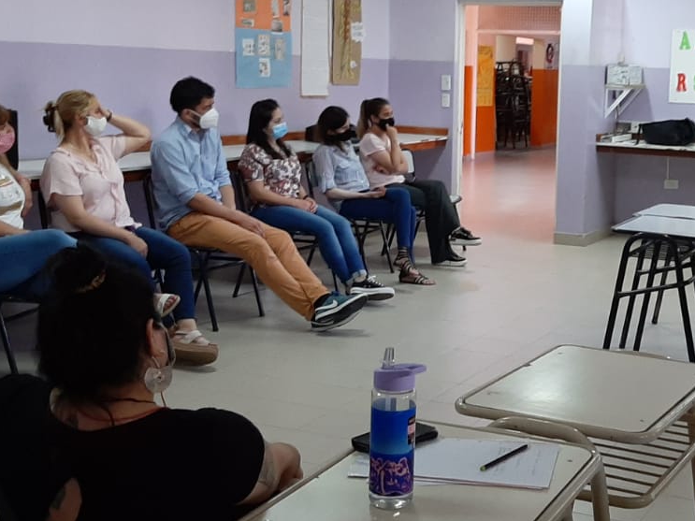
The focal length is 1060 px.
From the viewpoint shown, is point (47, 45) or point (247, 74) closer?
point (47, 45)

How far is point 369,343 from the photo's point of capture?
17.7ft

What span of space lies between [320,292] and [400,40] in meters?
4.18

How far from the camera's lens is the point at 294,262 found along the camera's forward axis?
5.70 m

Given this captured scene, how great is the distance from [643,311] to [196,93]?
101 inches

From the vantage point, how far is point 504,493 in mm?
1709

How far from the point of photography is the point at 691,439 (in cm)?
239

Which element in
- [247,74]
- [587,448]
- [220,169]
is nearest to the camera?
[587,448]

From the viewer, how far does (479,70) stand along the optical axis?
16.3 metres

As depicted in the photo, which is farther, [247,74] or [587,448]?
[247,74]

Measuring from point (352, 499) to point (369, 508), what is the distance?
1.9 inches

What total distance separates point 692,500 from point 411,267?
3.61 m

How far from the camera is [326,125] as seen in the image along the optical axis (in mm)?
6870

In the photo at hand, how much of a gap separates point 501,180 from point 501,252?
494cm

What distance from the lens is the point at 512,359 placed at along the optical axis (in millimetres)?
5033

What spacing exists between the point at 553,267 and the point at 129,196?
288 cm

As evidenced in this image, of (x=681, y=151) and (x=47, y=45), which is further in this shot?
(x=681, y=151)

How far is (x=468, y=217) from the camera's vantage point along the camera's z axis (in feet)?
31.8

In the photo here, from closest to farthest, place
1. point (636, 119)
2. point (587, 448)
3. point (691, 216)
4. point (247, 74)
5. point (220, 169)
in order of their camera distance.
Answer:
point (587, 448)
point (691, 216)
point (220, 169)
point (247, 74)
point (636, 119)

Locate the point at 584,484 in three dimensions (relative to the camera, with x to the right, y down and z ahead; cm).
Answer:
(40, 38, 177)

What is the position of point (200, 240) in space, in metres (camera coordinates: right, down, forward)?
(-0.75, -0.11, 5.67)

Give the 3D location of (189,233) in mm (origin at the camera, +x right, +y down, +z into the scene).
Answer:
(-807, -145, 5678)

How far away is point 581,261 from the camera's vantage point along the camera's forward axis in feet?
25.0
